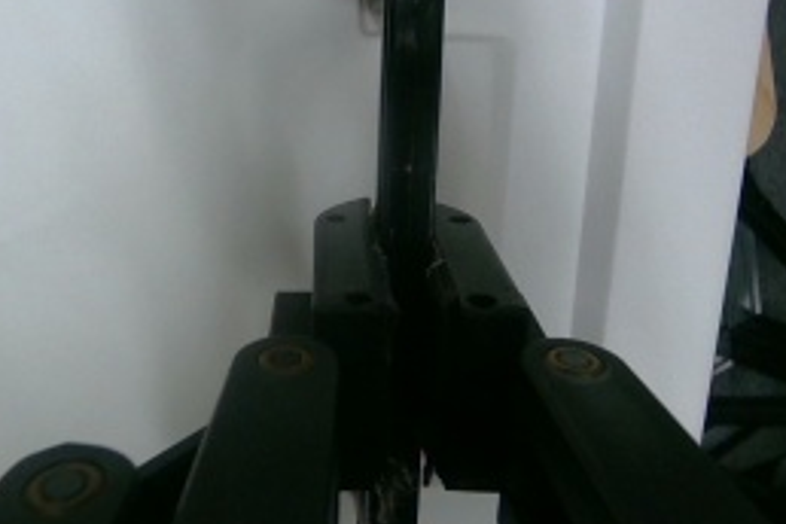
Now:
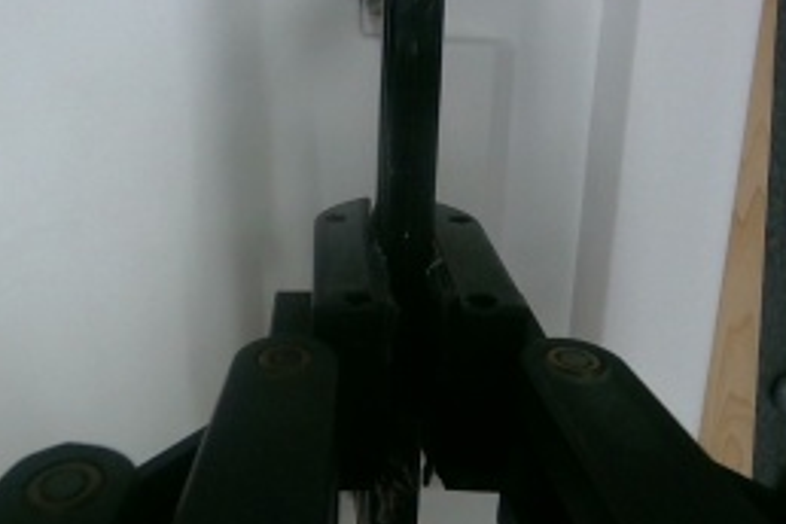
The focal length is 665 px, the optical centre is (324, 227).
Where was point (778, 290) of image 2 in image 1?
[781, 5]
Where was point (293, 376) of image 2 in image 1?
on the gripper
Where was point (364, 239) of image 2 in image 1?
on the gripper
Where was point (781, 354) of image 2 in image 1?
out of view
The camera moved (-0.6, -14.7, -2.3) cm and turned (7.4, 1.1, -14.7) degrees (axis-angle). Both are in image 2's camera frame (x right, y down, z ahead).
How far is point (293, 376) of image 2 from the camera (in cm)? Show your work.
In image 1: it moves with the camera, so can't triangulate
Depth by eye ≈ 7.2 cm
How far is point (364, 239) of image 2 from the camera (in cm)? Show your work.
In image 1: it moves with the camera, so can't triangulate
Depth by eye ≈ 9.8 cm
